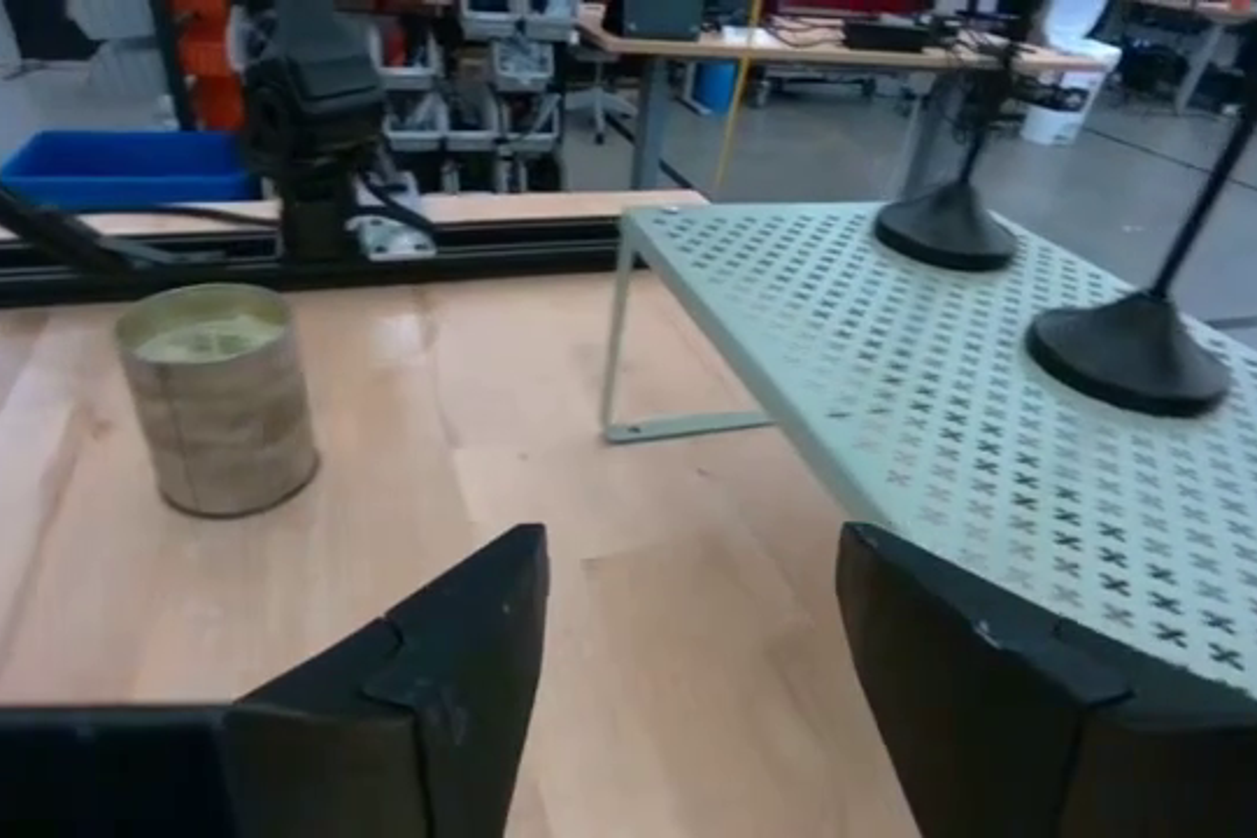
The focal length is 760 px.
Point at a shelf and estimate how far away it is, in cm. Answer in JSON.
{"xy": [962, 443], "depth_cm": 23.1}
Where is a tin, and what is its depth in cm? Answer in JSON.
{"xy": [219, 396], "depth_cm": 32.7}
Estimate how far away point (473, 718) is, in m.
0.072
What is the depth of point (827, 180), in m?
3.551
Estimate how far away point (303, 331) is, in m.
0.511
